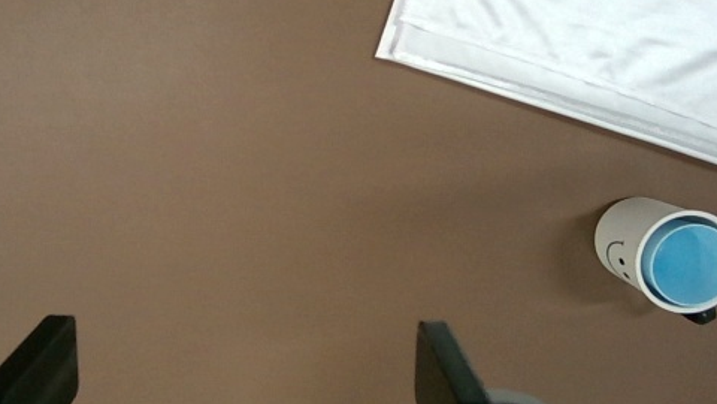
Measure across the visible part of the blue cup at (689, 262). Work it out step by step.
Actual size ≈ 8.0 cm
Opposite edges: (670, 303), (710, 222)
Apparent size = √((710 − 670)² + (303 − 222)²) = 90 px
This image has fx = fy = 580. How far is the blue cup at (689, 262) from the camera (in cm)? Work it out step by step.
Depth = focal length × actual size / apparent size = 580 × 8.0 / 90 = 51.6 cm
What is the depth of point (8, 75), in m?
0.604
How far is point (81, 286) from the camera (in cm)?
62.1
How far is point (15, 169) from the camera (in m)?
0.612
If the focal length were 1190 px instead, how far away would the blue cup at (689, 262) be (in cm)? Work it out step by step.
Depth = focal length × actual size / apparent size = 1190 × 8.0 / 90 = 105.8 cm
